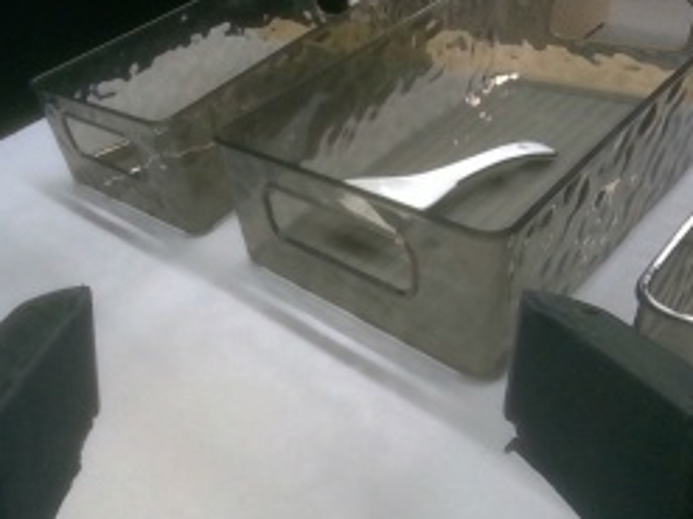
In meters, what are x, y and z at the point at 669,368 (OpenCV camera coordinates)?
(0.038, 0.013, 0.080)

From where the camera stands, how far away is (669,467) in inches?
2.89

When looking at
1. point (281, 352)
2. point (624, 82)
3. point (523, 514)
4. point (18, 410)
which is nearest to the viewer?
point (18, 410)

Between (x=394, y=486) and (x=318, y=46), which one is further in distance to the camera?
(x=318, y=46)

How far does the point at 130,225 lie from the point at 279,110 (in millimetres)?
129

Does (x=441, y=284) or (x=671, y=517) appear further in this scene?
(x=441, y=284)

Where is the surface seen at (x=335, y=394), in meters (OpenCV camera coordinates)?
(-0.006, 0.057, 0.258)

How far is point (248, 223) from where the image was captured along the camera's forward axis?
310mm

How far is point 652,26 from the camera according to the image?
1.300ft

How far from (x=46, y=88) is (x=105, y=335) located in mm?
193

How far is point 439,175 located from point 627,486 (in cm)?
28.0

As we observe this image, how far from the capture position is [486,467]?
8.94 inches

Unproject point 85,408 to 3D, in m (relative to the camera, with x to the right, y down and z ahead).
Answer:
(-0.038, 0.022, 0.083)

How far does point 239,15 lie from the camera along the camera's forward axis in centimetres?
51.2

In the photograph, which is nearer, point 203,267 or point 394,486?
point 394,486

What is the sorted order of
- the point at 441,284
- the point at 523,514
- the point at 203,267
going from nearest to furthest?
the point at 523,514 → the point at 441,284 → the point at 203,267

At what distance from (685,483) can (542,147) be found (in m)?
0.320

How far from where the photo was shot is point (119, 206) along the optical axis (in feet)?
1.293

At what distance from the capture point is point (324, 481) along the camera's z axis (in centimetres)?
22.6

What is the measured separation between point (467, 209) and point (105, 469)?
226mm

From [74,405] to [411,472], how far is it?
0.559 feet

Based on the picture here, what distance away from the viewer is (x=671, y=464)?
73 millimetres

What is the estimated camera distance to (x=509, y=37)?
0.454 meters
